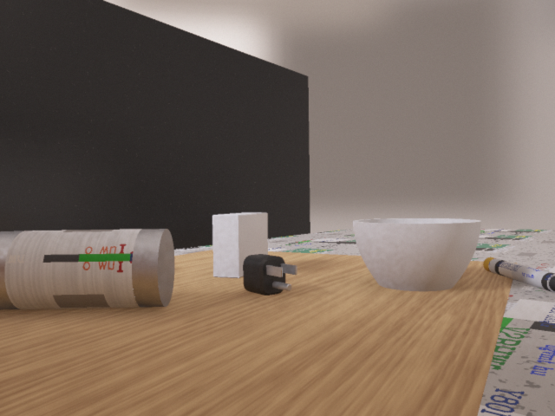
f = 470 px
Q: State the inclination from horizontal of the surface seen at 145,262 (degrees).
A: approximately 74 degrees
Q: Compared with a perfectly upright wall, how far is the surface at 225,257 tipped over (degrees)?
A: approximately 0 degrees
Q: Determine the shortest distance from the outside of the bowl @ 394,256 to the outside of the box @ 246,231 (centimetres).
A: approximately 9.7 centimetres
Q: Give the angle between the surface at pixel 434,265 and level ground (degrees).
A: approximately 65 degrees
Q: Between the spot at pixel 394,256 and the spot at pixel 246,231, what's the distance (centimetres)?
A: approximately 14.2 centimetres
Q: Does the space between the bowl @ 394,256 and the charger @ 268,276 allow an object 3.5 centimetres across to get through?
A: yes
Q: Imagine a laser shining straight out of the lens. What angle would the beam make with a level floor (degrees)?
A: approximately 1 degree
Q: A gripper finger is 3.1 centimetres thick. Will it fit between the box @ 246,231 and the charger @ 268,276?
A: yes
